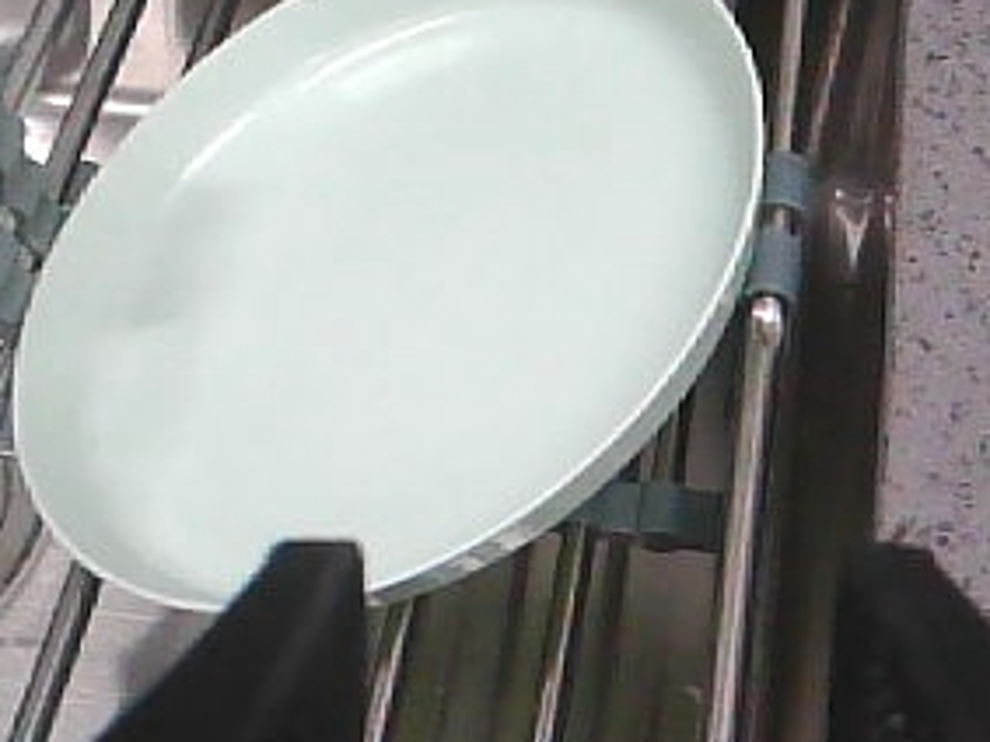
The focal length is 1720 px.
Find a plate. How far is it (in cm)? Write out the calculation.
Position in the image: (390, 281)
Endpoints: (76, 553), (718, 2)
Size in pixels = sqrt((718 - 76)^2 + (553 - 2)^2) = 846 px
Physical size: about 18.0 cm
Distance = focal length * physical size / size in pixels = 1720 * 18.0 / 846 = 36.6 cm
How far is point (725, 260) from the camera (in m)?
0.34
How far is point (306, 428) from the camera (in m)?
0.37
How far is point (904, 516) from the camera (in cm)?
30.6
